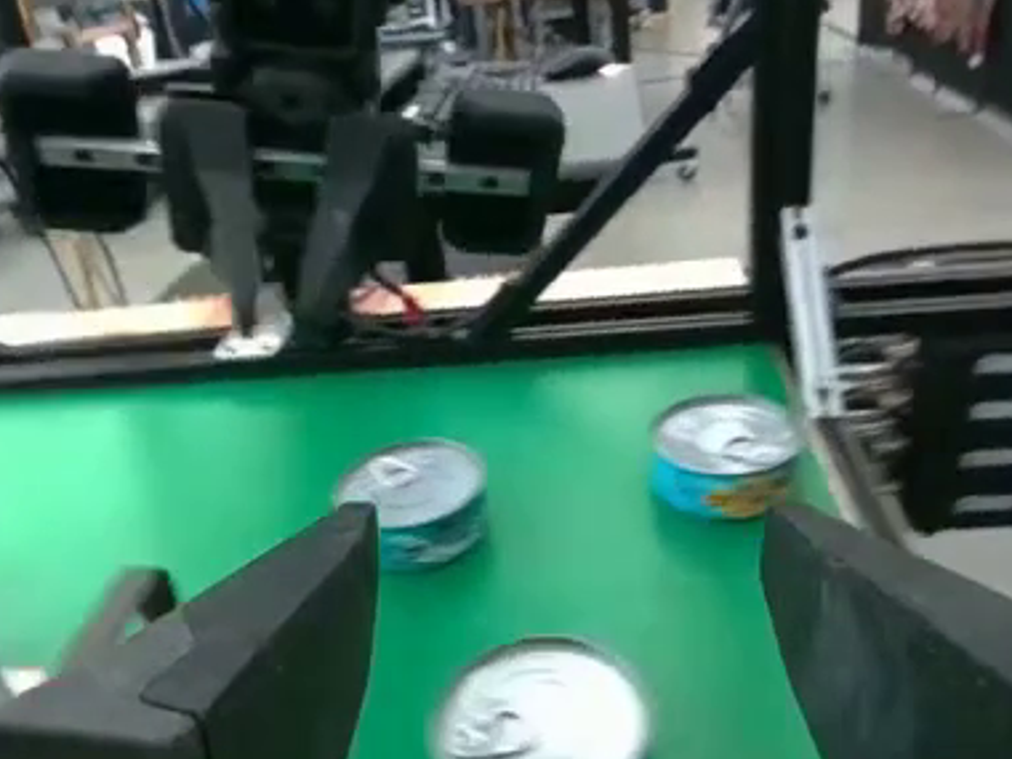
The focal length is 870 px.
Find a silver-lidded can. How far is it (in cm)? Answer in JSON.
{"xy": [544, 720], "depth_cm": 33.4}
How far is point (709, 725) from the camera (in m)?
0.36
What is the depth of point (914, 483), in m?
0.69
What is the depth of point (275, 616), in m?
0.07
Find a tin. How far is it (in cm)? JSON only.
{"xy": [728, 443], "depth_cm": 48.3}
